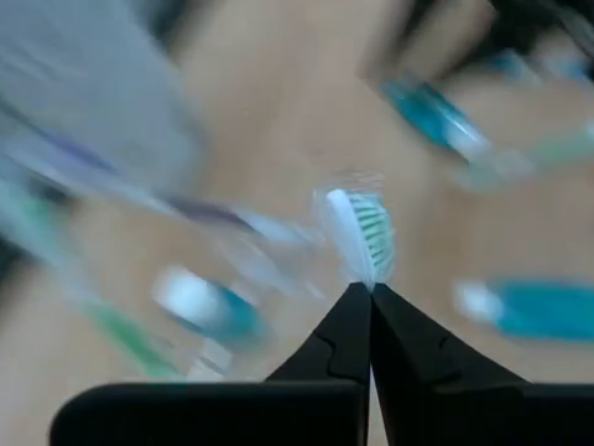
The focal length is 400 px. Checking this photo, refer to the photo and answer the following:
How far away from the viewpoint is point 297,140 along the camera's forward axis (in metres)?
0.368

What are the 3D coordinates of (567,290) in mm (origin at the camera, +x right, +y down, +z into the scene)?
(178, 44, 249)

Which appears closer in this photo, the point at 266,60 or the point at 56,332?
the point at 56,332

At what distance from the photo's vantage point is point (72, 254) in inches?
14.11

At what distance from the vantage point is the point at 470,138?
1.050 ft

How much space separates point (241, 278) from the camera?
0.314 metres

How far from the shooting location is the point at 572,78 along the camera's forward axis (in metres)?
0.339

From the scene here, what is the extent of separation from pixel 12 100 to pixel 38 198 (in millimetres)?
155

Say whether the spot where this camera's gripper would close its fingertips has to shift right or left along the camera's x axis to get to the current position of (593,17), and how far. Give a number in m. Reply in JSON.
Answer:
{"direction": "right", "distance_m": 0.114}

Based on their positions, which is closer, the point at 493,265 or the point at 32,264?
the point at 493,265

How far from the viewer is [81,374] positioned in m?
0.304

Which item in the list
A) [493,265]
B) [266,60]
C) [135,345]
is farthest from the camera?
[266,60]

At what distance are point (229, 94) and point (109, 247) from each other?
0.613 ft

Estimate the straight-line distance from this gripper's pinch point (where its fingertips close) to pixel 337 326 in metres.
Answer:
0.032

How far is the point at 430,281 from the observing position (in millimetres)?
281

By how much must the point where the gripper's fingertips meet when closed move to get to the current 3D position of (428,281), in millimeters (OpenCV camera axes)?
(76, 22, 173)

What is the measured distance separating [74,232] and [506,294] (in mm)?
357

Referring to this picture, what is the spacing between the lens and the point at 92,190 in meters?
0.379

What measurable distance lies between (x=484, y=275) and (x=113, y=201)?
322 mm

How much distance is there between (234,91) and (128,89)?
16.1 centimetres

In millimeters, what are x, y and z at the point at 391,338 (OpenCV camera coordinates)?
(18, 22, 76)

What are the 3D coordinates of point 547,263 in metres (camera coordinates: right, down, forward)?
(0.177, 0.028, 0.269)

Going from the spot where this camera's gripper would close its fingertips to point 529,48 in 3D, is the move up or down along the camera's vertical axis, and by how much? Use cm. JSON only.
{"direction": "up", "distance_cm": 10.7}

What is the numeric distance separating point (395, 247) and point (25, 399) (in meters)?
0.293

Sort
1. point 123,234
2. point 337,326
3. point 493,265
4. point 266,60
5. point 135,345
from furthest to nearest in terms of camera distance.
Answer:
point 266,60 → point 123,234 → point 135,345 → point 493,265 → point 337,326

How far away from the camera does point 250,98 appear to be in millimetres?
407

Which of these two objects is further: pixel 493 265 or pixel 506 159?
pixel 506 159
